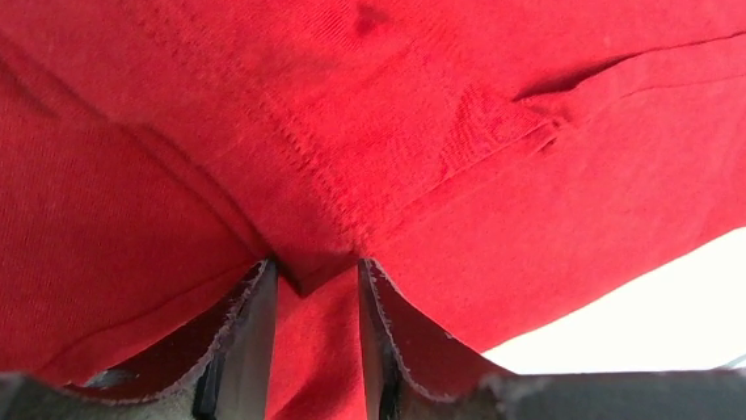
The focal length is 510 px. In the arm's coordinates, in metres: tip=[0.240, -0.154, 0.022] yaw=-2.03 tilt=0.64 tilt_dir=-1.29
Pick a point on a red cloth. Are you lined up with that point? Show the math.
Red cloth: pixel (471, 75)
Spot straight below the gripper: (312, 259)
Error right in the image ≈ 0.061 m
Error up in the image ≈ 0.047 m
Image right, in the arm's axes = (cos(yaw), sin(yaw)) = (cos(-2.03), sin(-2.03)) = (-0.443, -0.896)
Image up, in the arm's axes = (-sin(yaw), cos(yaw)) = (0.896, -0.443)
Move = error right · image right + error up · image up = 0.061 · (-0.443, -0.896) + 0.047 · (0.896, -0.443) = (0.015, -0.075) m
Target = tip + move = (0.240, -0.154) + (0.015, -0.075) = (0.255, -0.229) m
Length of the move = √(0.015² + (-0.075)²) = 0.076 m
Lined up (within 0.02 m)? 0.076 ≥ 0.02, so no
